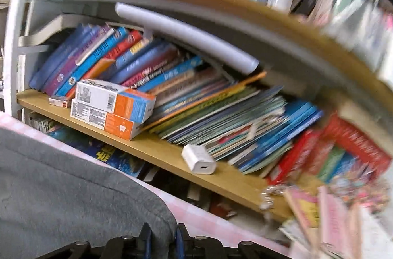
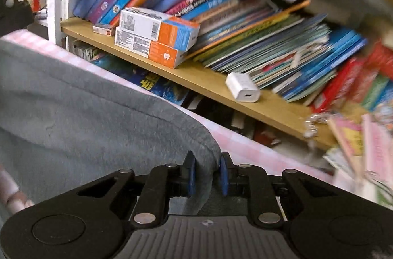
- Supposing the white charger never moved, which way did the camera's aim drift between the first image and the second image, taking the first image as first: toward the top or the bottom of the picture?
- the bottom
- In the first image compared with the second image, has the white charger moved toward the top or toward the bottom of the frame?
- toward the bottom
